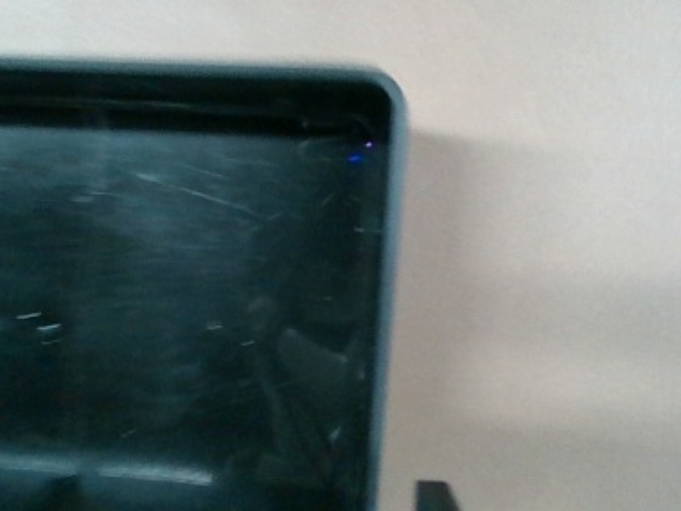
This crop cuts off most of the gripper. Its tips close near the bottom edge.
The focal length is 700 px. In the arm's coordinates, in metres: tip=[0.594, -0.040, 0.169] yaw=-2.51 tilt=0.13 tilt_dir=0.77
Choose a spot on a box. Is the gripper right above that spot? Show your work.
Box: pixel (9, 277)
Going straight down, the gripper lands at: (311, 349)
Error right in the picture ≈ -0.136 m
Error up in the picture ≈ 0.031 m
Picture right, in the arm's axes = (cos(yaw), sin(yaw)) = (cos(-2.51), sin(-2.51)) = (-0.807, -0.590)
Picture up, in the arm's axes = (-sin(yaw), cos(yaw)) = (0.590, -0.807)
Move = error right × picture right + error up × picture up = -0.136 × (-0.807, -0.590) + 0.031 × (0.590, -0.807) = (0.128, 0.055) m
New position = tip + move = (0.594, -0.040) + (0.128, 0.055) = (0.722, 0.015) m
Distance to move = √(0.128² + 0.055²) = 0.139 m
Lined up (within 0.02 m)? 0.139 ≥ 0.02, so no
